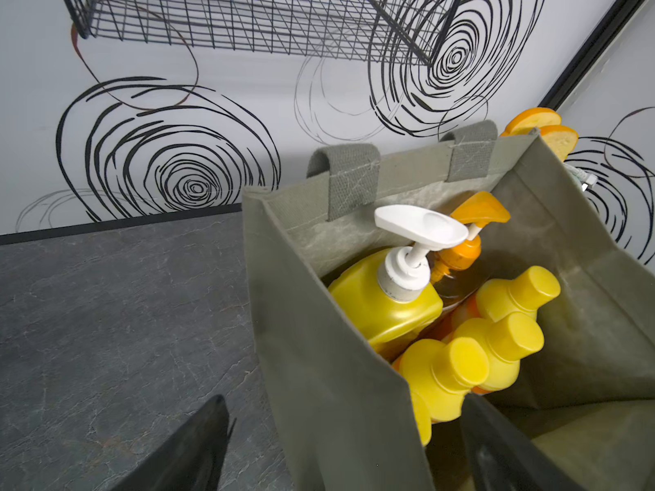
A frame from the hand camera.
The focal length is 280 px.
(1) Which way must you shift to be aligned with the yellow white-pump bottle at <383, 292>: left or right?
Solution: right
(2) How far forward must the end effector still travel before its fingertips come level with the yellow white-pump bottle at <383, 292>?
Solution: 108 millimetres
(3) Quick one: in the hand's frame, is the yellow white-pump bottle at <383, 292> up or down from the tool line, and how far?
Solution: down 33 millimetres
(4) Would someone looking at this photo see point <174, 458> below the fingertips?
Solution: yes
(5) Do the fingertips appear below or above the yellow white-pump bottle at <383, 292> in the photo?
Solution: below
